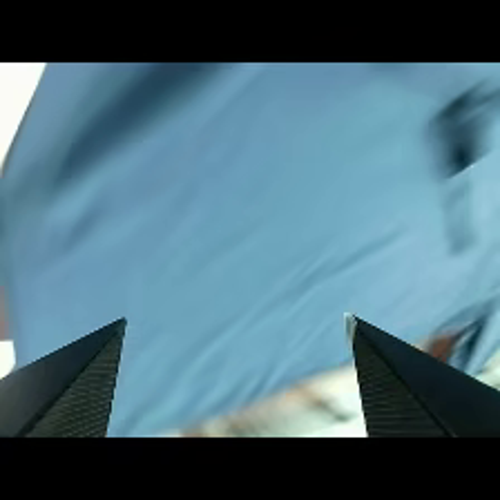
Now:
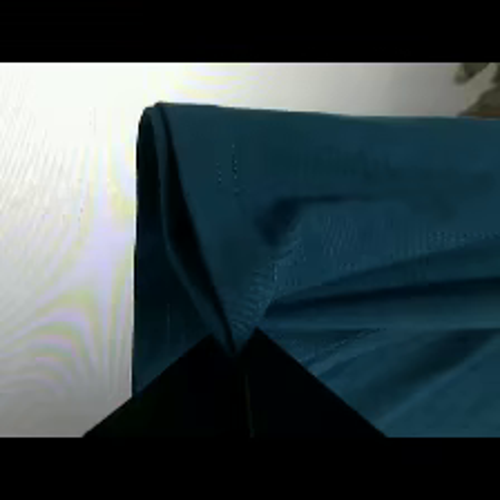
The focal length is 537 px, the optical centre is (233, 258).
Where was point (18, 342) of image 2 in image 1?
out of view
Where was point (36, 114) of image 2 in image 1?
out of view
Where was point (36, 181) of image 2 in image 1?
out of view
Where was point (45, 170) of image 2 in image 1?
out of view
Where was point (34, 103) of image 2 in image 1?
out of view
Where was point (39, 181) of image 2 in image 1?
out of view
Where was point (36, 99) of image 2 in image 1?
out of view
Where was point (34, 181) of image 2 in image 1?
out of view
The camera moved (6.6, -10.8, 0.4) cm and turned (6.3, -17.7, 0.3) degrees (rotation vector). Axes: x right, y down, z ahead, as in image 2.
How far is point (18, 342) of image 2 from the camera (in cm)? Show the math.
Match in image 1: out of view, so can't triangulate
Depth by eye: about 21.5 cm
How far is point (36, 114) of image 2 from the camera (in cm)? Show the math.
Match in image 1: out of view, so can't triangulate
Depth by eye: about 18.3 cm
